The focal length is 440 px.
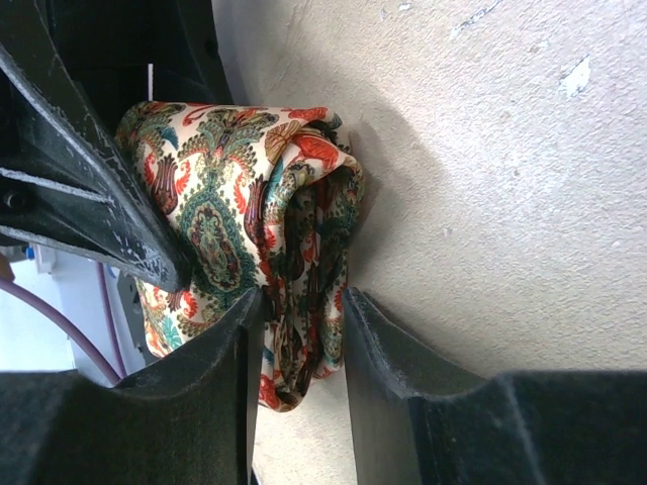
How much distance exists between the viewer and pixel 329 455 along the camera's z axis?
17.7 centimetres

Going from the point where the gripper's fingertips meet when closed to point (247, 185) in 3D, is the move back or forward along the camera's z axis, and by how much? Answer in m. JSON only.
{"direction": "back", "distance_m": 0.031}

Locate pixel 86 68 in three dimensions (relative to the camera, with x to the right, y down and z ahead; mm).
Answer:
(-89, -66, 162)

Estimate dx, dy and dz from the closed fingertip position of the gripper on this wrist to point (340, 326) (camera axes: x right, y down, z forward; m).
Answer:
(0.013, 0.011, 0.003)

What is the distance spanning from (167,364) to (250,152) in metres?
0.061

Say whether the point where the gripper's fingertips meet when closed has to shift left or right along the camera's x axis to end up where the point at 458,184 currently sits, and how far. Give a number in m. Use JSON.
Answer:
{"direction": "right", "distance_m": 0.042}

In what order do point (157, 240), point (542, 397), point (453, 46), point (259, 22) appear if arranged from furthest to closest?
point (259, 22) → point (157, 240) → point (453, 46) → point (542, 397)

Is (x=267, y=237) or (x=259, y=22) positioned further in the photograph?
(x=259, y=22)

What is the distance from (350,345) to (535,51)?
0.083 m

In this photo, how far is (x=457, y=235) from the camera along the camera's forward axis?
0.388 feet

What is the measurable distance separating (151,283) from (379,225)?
7.7 cm

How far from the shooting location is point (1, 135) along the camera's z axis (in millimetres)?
143

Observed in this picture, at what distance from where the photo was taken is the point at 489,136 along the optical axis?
10.8cm

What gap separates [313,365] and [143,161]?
0.091 meters

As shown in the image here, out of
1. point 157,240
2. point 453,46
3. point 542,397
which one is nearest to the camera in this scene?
point 542,397

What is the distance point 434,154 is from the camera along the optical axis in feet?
0.398

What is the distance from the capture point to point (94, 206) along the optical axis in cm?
14.0

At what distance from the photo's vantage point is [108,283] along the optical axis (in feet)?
1.424

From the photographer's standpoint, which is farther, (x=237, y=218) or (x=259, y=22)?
(x=259, y=22)

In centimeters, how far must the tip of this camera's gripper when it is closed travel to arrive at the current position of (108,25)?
12.3

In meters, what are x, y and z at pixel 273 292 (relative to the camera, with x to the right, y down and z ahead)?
(-0.015, 0.015, 0.132)

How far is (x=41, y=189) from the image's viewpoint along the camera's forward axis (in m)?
0.154

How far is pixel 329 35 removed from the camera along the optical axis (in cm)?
14.9

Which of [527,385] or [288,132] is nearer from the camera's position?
[527,385]

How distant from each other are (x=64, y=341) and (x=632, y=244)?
9.135 ft

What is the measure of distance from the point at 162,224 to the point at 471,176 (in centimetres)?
9.2

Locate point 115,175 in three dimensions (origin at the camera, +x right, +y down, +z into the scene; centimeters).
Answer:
(-6.4, -2.1, 13.2)
